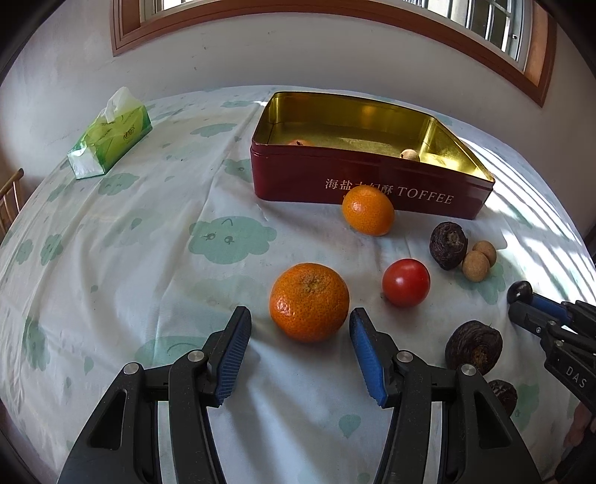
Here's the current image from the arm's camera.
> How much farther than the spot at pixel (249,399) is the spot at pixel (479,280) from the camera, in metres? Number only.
0.039
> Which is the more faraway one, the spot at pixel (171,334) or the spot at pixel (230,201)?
spot at pixel (230,201)
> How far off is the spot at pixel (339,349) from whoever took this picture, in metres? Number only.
0.117
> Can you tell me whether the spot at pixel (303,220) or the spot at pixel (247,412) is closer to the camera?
spot at pixel (247,412)
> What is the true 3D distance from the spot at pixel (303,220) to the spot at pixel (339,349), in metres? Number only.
0.099
